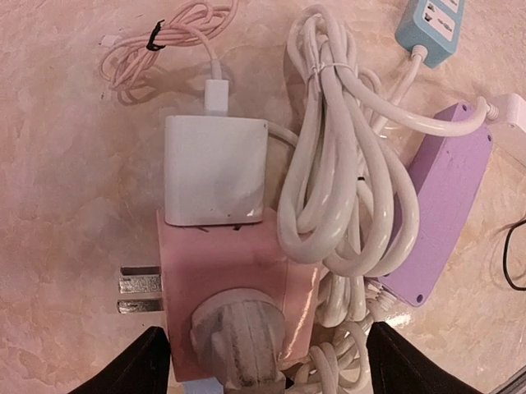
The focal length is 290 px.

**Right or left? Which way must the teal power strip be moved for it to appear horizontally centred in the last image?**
left

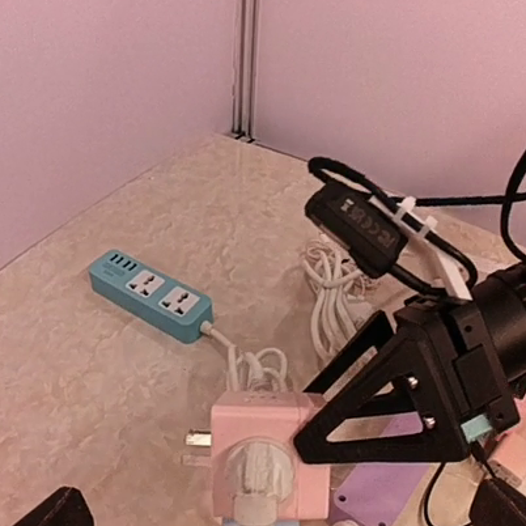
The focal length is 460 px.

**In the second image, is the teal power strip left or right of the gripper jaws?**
left

